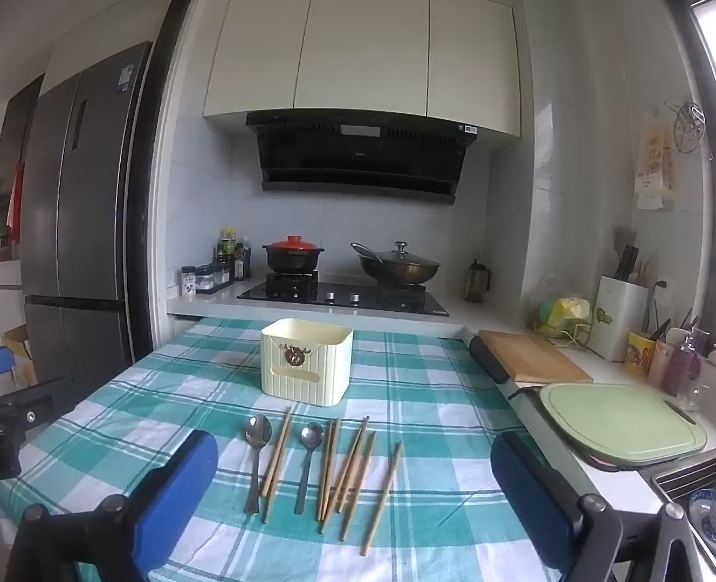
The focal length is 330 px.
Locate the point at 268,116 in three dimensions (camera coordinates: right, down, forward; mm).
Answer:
(-336, -685, 1128)

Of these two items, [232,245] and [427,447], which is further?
[232,245]

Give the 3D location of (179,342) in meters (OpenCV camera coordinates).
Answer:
(-0.502, 0.133, 0.830)

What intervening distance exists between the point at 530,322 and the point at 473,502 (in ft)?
2.923

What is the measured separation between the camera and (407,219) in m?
1.551

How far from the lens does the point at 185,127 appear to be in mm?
1009

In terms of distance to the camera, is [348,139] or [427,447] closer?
[427,447]

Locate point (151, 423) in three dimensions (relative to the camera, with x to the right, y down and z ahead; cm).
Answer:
(-35.5, 21.5, 45.4)

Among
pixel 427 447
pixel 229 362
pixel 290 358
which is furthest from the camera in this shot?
pixel 229 362

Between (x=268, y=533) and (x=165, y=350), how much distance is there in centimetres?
63.7

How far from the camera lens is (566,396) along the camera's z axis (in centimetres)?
52.1

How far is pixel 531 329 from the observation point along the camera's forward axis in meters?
1.051

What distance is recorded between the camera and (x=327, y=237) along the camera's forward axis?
1.578m

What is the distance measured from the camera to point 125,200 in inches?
36.35

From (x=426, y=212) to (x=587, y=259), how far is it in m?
0.799

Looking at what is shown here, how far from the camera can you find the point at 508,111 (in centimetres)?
108.2

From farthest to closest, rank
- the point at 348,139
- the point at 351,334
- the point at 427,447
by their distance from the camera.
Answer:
the point at 348,139
the point at 351,334
the point at 427,447

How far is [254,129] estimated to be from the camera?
1.206 meters

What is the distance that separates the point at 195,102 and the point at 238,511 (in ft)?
4.388

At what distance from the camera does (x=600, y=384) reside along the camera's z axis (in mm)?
579

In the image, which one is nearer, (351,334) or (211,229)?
(351,334)

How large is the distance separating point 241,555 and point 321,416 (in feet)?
1.051

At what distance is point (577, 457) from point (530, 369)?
300 millimetres
